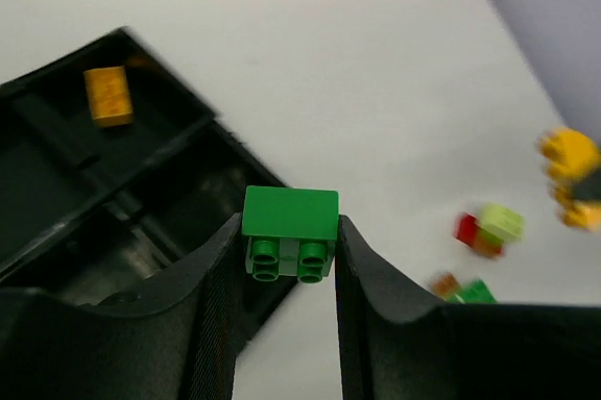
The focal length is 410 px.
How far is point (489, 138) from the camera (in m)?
0.626
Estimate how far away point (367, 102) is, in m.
0.577
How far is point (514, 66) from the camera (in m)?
0.725
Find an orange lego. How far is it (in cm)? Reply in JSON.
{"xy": [112, 109], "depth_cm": 42.5}
